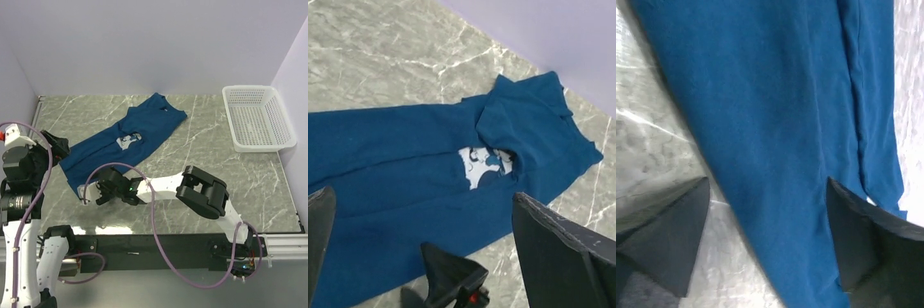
<question>How far forward until the jaws are level with the t-shirt at (x=396, y=157)? Use a full sentence.</question>
<answer>To be level with the t-shirt at (x=396, y=157), the gripper must still advance 0.213 m.</answer>
<question>The t-shirt at (x=396, y=157) sits on which side of the fingers, left or right? Use a full sentence.</question>
<answer>To bring the tool in line with the t-shirt at (x=396, y=157), nudge it left.</answer>
